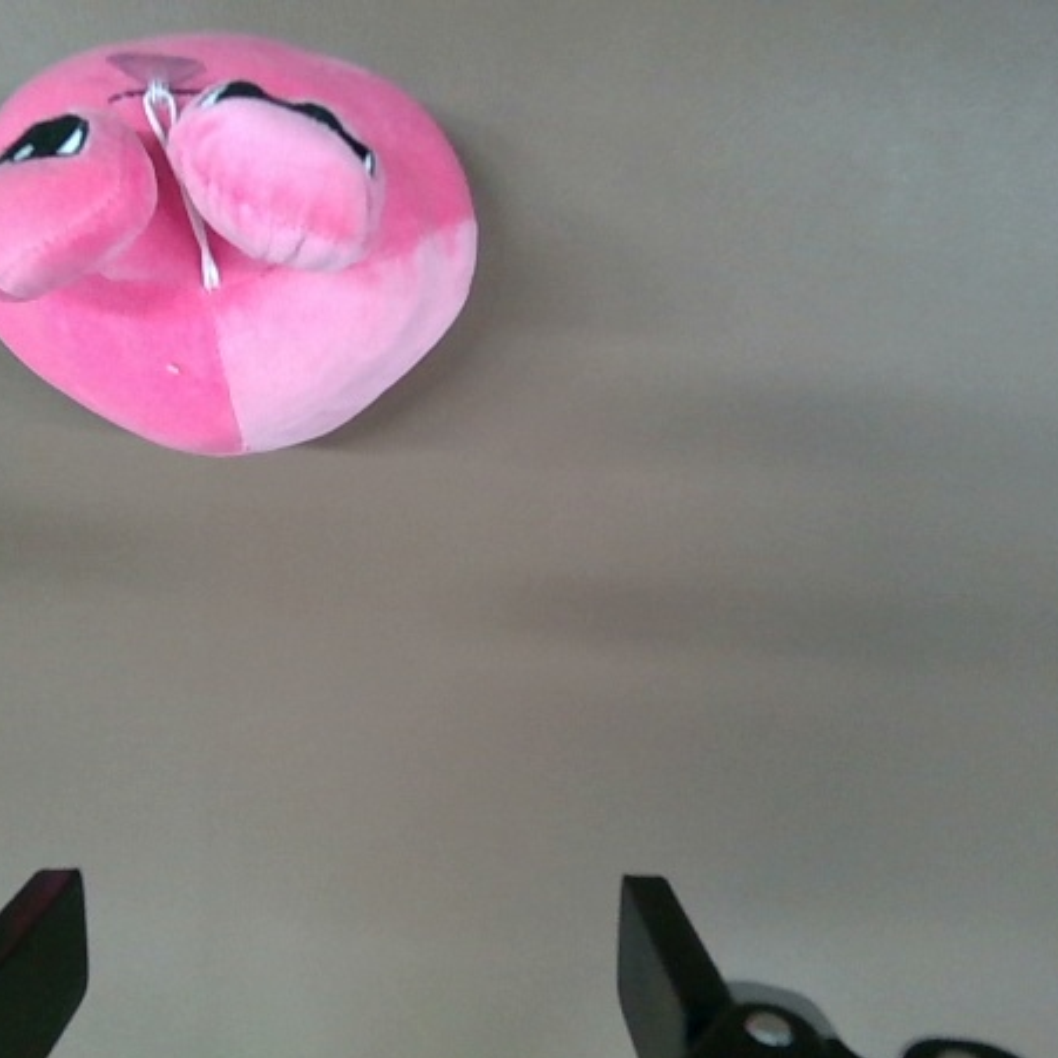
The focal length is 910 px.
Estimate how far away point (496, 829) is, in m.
0.516
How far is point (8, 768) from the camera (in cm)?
50.6
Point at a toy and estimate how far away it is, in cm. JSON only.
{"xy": [153, 287], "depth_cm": 26.0}
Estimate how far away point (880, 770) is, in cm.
49.8
